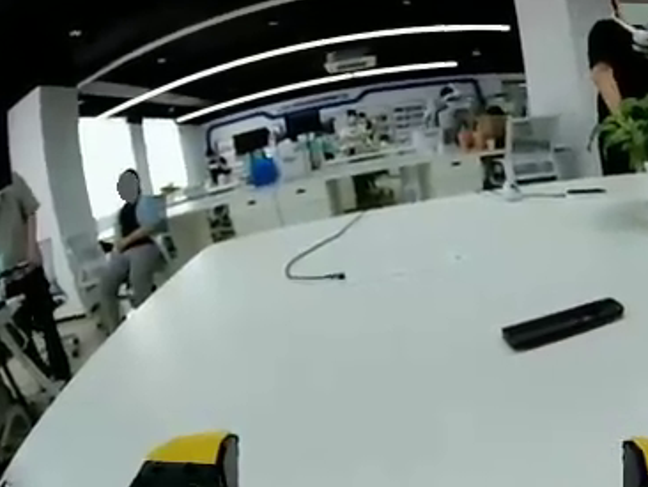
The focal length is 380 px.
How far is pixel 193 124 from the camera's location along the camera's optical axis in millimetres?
5198

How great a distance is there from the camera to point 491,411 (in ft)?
0.884

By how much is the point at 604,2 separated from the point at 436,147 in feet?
6.533

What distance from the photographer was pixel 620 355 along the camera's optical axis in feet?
0.874

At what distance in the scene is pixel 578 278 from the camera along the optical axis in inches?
17.12

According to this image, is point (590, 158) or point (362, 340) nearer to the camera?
point (362, 340)

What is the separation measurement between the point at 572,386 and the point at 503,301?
189 mm

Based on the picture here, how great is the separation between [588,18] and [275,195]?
2830 millimetres

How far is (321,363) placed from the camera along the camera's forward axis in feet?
1.368

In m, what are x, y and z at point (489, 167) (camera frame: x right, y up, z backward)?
(1.201, 0.578, -2.536)

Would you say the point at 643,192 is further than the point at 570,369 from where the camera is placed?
Yes

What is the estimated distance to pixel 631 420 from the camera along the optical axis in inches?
7.63

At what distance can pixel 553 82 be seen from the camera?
2.546 meters

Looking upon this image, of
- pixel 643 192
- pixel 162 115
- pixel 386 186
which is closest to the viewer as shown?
pixel 643 192

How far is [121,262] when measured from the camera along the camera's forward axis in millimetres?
2410

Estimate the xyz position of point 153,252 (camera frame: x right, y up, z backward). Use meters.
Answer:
(-1.241, -0.052, -2.487)

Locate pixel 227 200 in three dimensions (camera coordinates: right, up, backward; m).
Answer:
(-0.742, 0.313, -2.767)

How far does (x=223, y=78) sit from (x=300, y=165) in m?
2.493

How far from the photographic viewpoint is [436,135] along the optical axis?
3.131 m

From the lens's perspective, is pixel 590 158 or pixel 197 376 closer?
pixel 197 376

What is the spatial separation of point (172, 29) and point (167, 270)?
7.457 feet

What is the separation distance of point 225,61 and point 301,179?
8.222 ft

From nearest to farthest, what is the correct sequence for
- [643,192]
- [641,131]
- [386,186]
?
[641,131], [643,192], [386,186]
